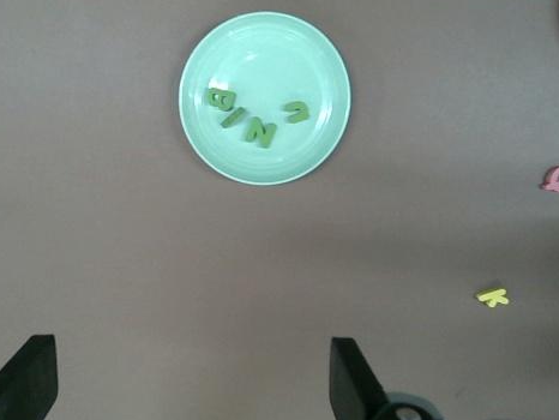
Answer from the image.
Relative to where the hand is now, is the green plate at pixel (264, 97) left or right?
Answer: right
Give me the depth of the green plate at pixel (264, 97).
Answer: roughly 56.2 centimeters
What vertical jog, in the gripper frame, puts the fingertips in line with the green plate at pixel (264, 97)?
Answer: up by 13.5 centimeters
